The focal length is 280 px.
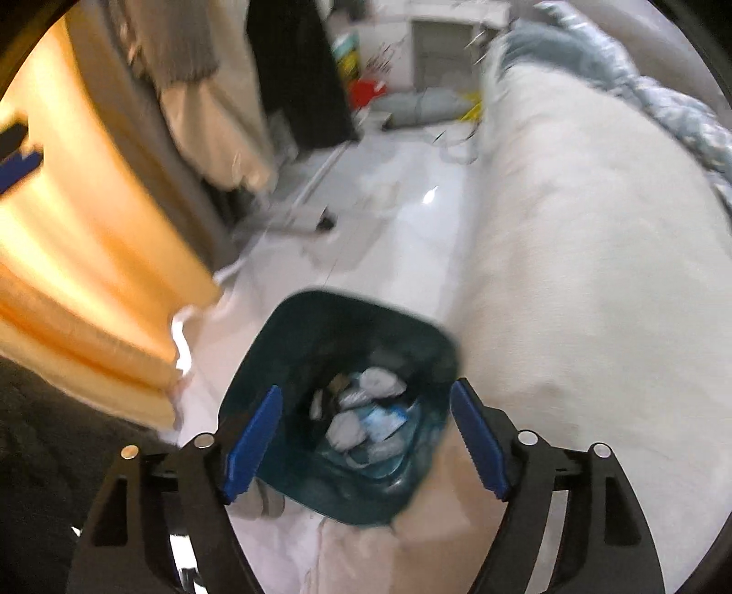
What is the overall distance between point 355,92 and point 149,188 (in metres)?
1.190

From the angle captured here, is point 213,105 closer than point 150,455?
No

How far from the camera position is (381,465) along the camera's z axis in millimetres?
447

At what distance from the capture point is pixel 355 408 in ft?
1.639

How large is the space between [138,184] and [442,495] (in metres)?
0.643

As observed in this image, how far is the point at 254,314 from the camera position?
0.655 m

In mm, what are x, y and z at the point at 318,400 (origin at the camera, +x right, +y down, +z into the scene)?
(-80, 160, 465)

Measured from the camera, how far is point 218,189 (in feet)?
2.161

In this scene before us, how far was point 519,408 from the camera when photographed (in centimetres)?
12.0

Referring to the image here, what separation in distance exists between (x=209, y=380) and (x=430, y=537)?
61.5 cm

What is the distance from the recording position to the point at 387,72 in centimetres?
110.5

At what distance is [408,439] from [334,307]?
29.5 centimetres

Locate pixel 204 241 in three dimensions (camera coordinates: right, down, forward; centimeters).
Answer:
(-40.4, -16.6, 61.4)

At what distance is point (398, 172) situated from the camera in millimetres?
871

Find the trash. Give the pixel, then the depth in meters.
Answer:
(366, 416), 0.489 meters

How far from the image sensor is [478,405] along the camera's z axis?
88mm

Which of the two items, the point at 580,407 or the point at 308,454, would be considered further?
the point at 308,454

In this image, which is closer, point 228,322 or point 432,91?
point 228,322

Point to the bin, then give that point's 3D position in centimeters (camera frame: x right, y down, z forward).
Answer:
(293, 347), at (-9.5, 5.3, 36.4)
